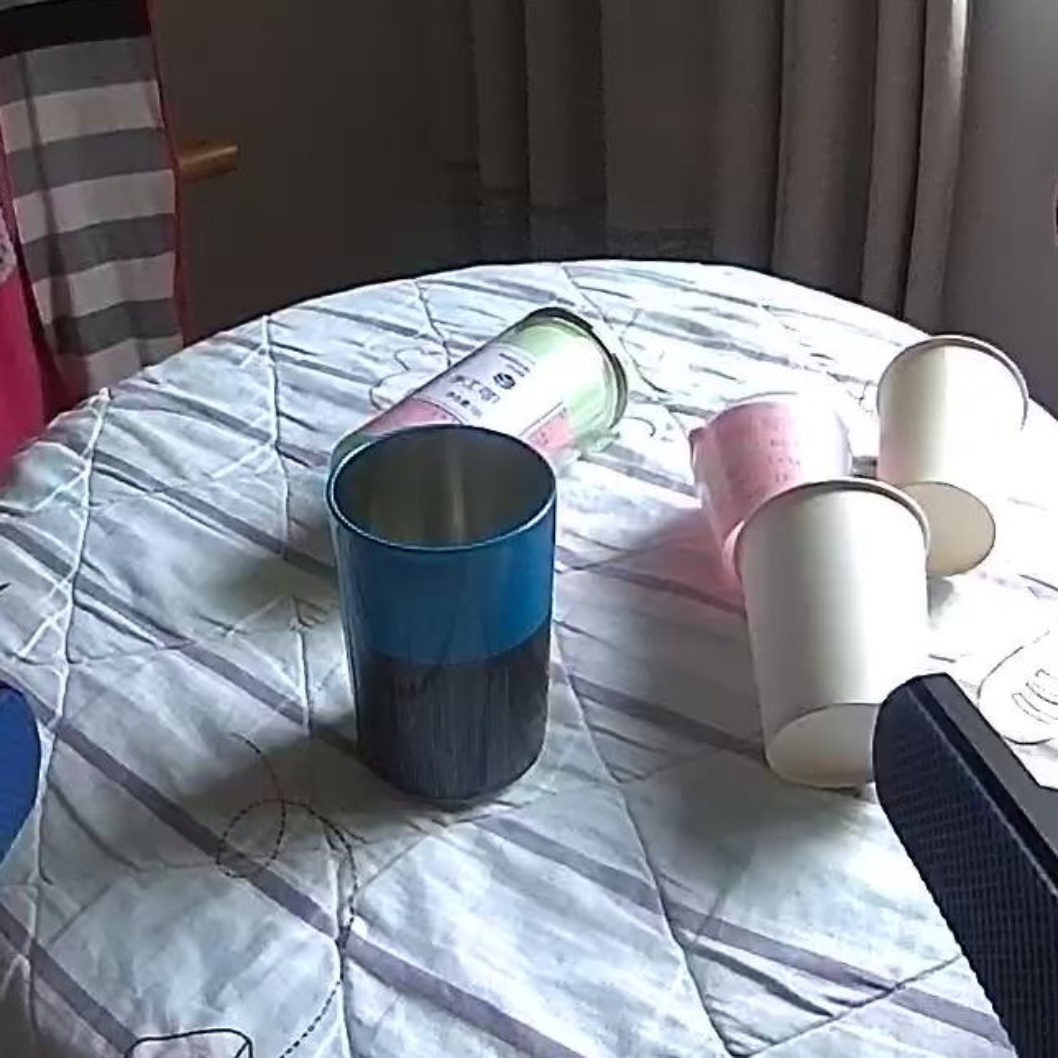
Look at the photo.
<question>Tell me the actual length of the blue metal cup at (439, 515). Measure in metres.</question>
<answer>0.120 meters</answer>
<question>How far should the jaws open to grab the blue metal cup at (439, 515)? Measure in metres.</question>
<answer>0.059 meters</answer>
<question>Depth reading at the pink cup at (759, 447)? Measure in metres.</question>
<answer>0.375 meters</answer>
